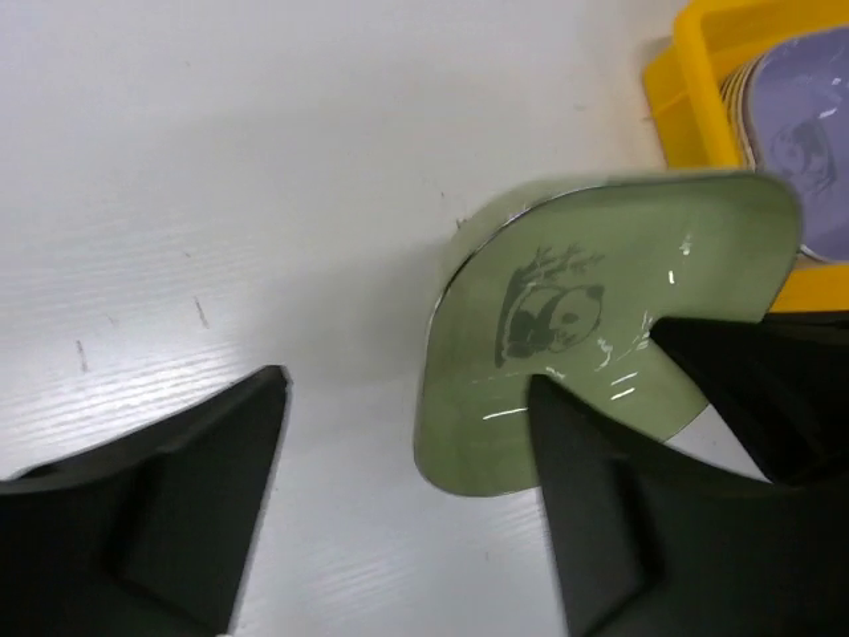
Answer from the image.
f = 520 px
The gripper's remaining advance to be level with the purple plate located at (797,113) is 0.261 m.
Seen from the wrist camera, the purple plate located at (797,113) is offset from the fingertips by 0.264 m to the right.
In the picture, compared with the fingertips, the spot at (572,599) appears lower.
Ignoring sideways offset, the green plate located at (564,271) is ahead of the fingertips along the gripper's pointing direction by 0.065 m.
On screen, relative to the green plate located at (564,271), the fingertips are lower.
